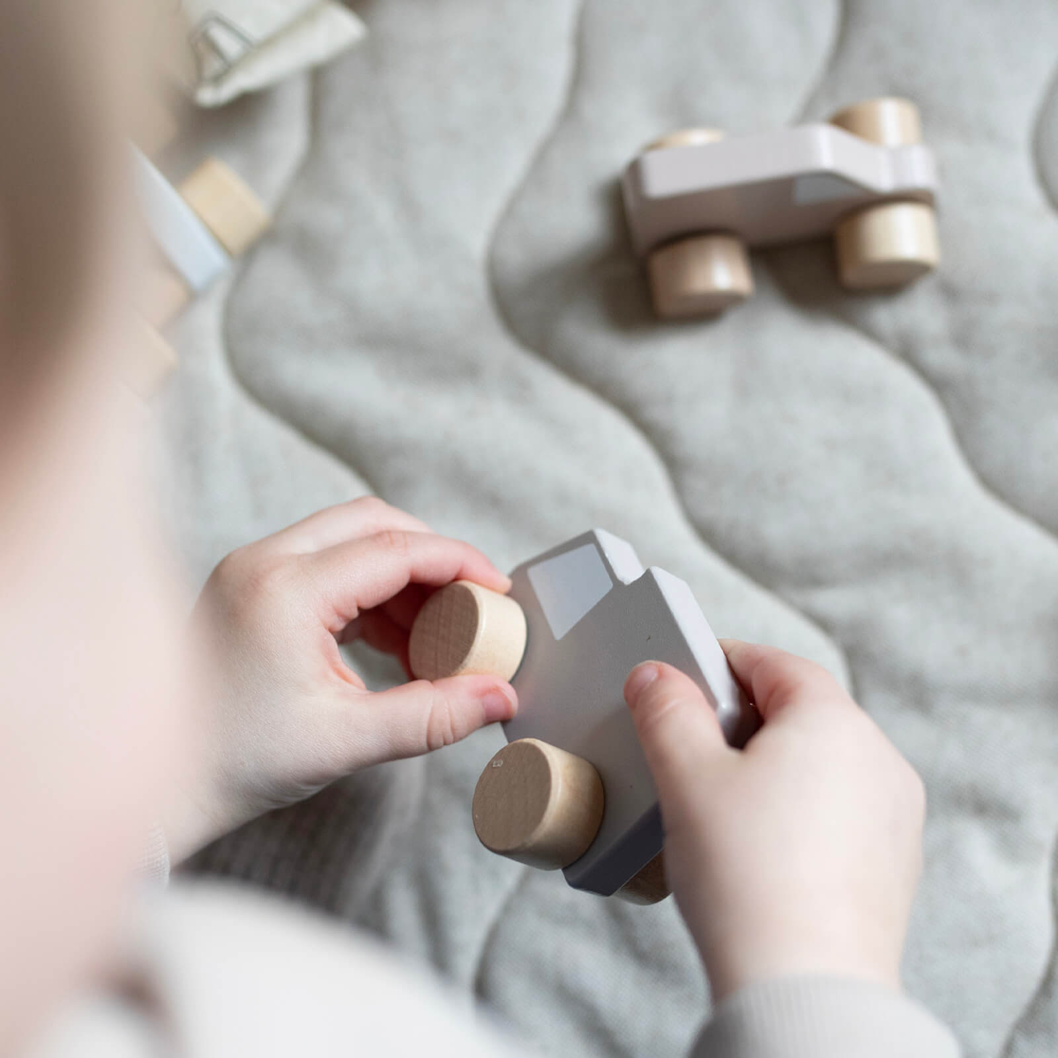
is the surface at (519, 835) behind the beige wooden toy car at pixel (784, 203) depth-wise no
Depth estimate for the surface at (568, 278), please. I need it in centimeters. 42.6 centimeters
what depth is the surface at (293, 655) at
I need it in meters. 0.334 meters
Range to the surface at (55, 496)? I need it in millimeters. 225 millimeters
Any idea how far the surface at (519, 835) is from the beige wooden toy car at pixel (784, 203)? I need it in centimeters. 19.8 centimeters
